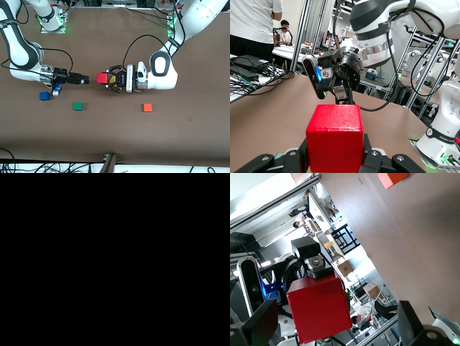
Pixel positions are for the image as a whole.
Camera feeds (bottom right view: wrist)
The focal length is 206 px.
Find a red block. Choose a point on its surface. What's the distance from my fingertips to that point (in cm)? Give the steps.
Where the fingertips would meet: pixel (340, 305), depth: about 16.4 cm
Red block: pixel (319, 306), depth: about 25.5 cm
Forward = object depth - fingertip depth = 25.5 - 16.4 = 9.1 cm
Right of the fingertips: about -3.1 cm
Down from the fingertips: about 3.5 cm
Straight-line distance = sqrt(forward^2 + right^2 + down^2) = sqrt(9.1^2 + (-3.1)^2 + 3.5^2) = 10.2 cm
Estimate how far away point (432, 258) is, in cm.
64.8
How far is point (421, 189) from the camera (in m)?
0.50
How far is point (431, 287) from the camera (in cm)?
78.8
